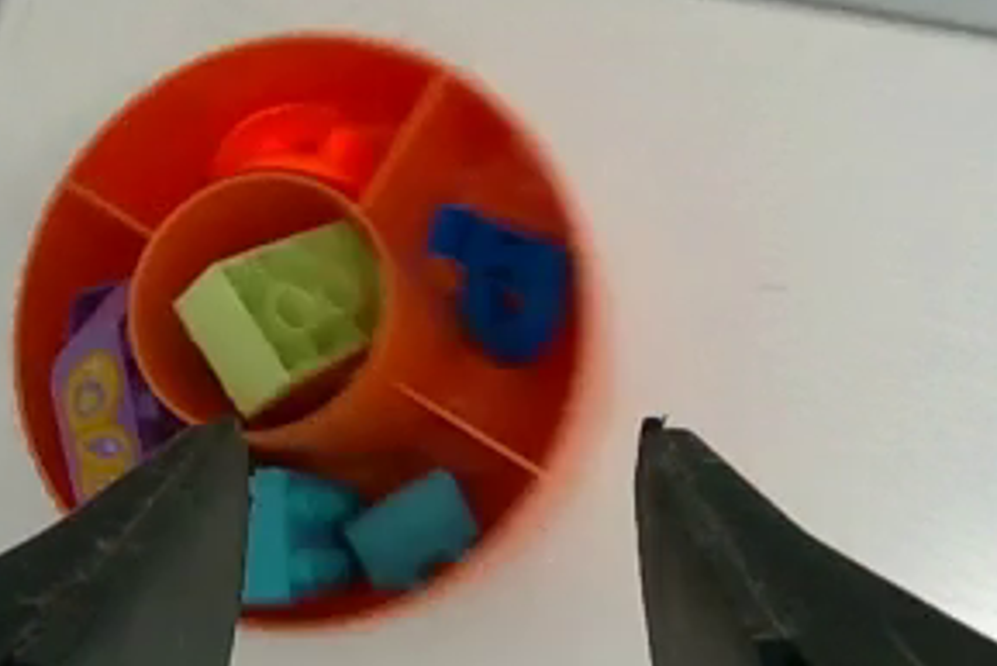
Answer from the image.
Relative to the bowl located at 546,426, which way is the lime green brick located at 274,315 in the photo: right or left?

left

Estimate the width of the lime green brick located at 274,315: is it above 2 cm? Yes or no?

yes

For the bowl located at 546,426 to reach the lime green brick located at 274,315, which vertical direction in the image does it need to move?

up

